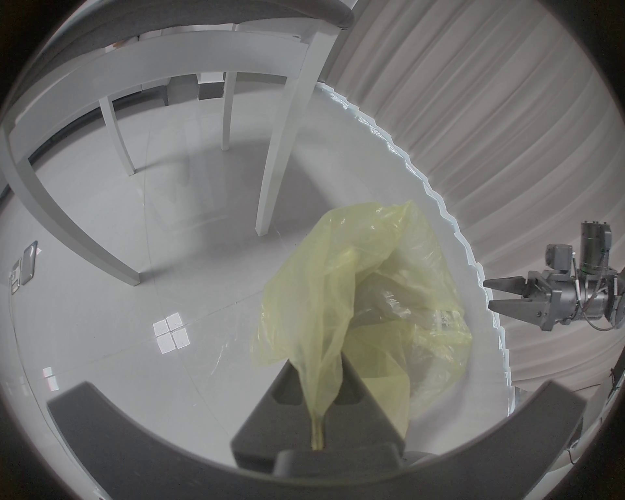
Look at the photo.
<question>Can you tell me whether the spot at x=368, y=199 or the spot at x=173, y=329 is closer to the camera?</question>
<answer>The spot at x=173, y=329.</answer>
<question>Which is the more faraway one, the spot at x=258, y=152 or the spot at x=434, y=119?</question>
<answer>The spot at x=434, y=119.</answer>
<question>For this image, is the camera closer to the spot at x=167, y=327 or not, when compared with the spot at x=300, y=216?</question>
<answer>Yes.</answer>
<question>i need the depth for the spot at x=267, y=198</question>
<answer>Approximately 30.0cm.</answer>
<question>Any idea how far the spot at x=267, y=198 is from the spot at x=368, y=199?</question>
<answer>Approximately 51.2cm.</answer>
